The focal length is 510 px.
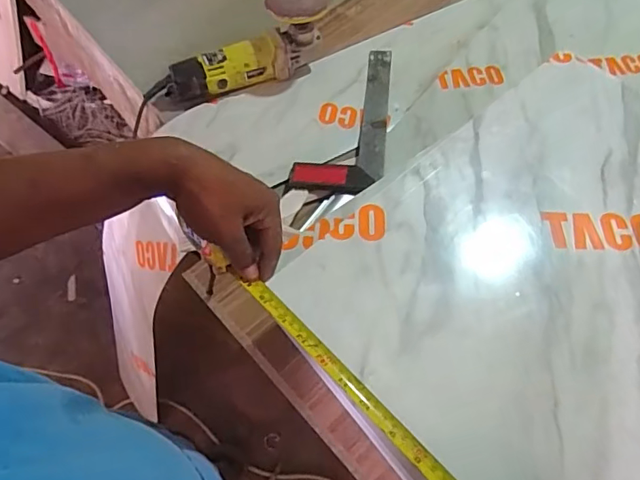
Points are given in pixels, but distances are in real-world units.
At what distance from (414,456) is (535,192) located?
29.6 centimetres

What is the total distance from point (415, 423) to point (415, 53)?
667 mm

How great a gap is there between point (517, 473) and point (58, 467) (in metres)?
0.309

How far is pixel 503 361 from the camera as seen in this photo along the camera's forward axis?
42.5 centimetres

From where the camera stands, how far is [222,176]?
0.398 m

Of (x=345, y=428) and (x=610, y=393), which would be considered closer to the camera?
(x=610, y=393)

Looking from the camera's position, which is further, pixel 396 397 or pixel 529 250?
pixel 529 250

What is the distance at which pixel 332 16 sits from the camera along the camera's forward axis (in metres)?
0.929

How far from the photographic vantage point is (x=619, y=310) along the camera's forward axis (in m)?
0.453

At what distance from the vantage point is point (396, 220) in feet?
1.647

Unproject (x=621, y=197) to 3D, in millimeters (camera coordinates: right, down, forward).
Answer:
(310, -43, 521)

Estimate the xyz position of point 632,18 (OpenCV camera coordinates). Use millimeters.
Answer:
(573, -406, 928)

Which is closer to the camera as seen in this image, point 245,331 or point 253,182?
point 253,182

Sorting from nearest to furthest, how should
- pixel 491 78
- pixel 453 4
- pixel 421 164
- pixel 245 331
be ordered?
pixel 421 164, pixel 245 331, pixel 491 78, pixel 453 4

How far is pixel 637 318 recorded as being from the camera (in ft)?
1.477

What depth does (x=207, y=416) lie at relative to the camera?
134.1 centimetres

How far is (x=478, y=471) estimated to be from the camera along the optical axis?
378 millimetres

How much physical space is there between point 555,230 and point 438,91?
393 mm

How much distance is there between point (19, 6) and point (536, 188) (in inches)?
79.20

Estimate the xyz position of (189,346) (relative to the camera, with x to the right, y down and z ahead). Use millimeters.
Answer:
(-362, 295, 1409)

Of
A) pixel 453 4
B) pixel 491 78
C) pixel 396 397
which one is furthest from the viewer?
pixel 453 4

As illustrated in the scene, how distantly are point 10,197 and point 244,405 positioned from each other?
111.3 cm

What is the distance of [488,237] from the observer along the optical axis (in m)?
0.495
